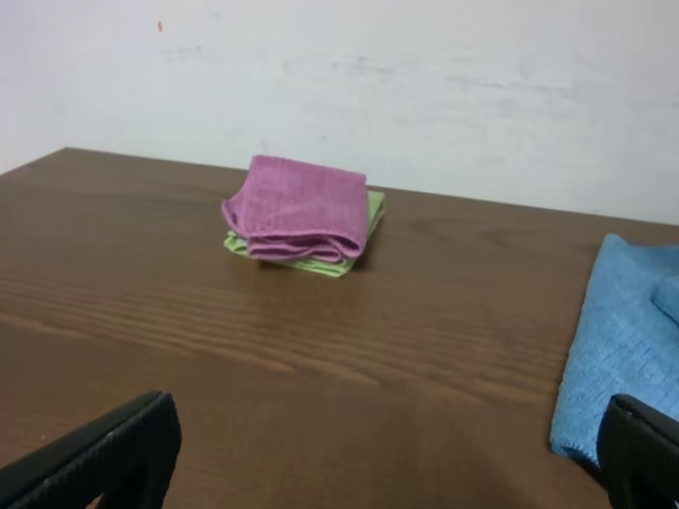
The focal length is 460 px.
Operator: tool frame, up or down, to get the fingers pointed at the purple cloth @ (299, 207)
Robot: down
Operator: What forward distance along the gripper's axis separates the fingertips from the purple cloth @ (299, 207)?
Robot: 333 mm
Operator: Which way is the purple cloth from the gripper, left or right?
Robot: left
